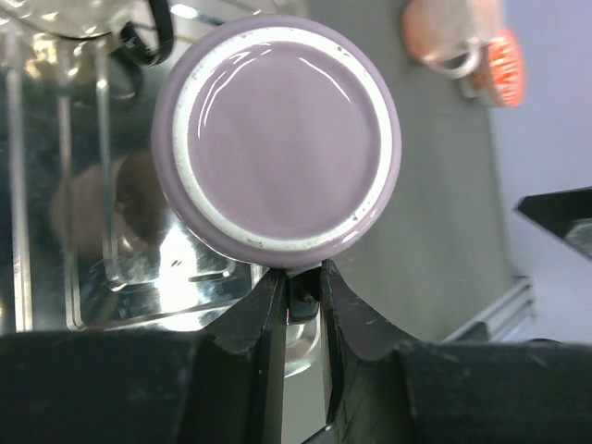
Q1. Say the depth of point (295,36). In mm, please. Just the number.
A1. 110

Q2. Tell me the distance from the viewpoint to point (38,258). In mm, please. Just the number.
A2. 200

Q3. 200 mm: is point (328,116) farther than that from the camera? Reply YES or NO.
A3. NO

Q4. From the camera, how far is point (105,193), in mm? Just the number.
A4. 225

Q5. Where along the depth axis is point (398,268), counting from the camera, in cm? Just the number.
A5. 41.7

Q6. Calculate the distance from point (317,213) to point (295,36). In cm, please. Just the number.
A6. 5.5

